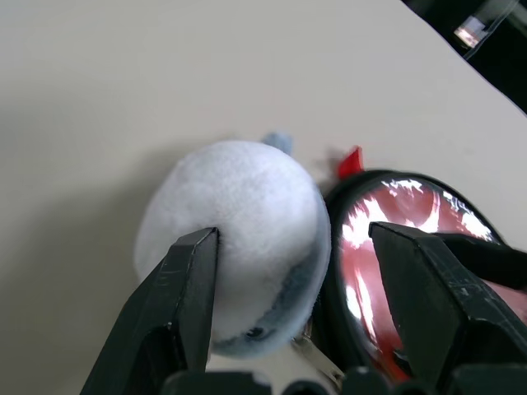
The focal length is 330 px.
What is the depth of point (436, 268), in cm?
7.2
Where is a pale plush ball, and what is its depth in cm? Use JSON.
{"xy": [235, 239], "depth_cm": 9.9}
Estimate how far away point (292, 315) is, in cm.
10.6
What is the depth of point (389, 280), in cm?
9.3
